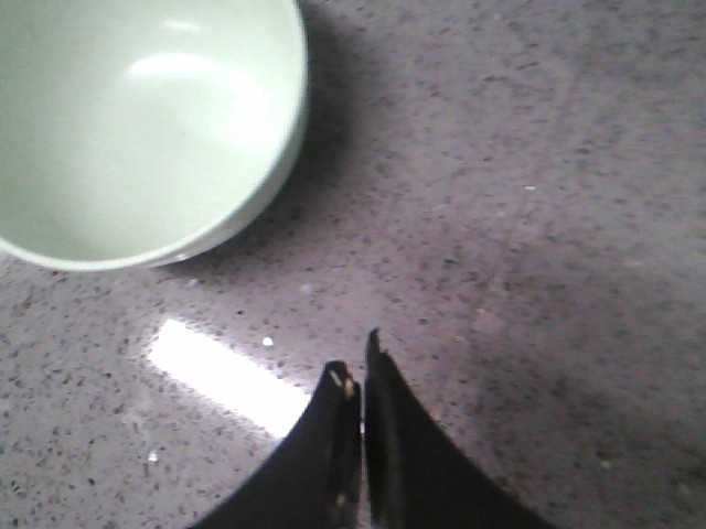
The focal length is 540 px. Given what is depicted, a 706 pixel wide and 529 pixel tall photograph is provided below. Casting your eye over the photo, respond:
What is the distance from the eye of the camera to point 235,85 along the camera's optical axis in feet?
0.743

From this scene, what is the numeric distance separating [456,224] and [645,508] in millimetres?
113

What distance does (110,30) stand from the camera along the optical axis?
0.724ft

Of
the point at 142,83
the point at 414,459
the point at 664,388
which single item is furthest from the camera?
the point at 142,83

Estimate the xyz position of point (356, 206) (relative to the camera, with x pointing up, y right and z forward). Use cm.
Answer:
(1.8, 0.3, 21.6)

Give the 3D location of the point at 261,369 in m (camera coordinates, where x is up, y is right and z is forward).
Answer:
(-0.045, -0.033, 0.207)

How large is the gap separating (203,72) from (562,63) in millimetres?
146

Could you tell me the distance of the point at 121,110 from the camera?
0.233m

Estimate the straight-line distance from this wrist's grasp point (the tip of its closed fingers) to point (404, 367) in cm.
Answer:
8.5

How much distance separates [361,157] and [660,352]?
0.129 metres

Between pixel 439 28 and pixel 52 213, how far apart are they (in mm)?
168

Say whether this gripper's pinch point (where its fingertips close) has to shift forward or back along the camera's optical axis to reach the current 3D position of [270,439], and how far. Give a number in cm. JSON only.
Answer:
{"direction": "forward", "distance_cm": 8.4}

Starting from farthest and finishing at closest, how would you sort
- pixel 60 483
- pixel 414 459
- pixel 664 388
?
pixel 60 483
pixel 664 388
pixel 414 459

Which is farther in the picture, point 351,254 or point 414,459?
point 351,254

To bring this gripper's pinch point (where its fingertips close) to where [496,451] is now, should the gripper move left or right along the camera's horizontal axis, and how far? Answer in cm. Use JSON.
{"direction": "right", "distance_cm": 4.8}

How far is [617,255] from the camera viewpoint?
197 millimetres

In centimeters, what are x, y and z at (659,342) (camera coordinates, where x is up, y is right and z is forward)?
(-3.1, 10.6, 18.8)

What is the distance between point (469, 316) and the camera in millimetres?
200

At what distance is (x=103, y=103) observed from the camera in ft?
0.757

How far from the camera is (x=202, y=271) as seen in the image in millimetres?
220

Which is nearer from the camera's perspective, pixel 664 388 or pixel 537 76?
pixel 664 388

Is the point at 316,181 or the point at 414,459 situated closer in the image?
the point at 414,459

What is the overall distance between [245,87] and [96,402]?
13.9 centimetres

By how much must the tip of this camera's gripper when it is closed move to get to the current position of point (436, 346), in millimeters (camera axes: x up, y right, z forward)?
(-3, 29, 82)

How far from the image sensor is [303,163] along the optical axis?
22.3 cm

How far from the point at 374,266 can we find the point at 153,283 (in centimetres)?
9.0

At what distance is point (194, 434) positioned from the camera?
0.673ft
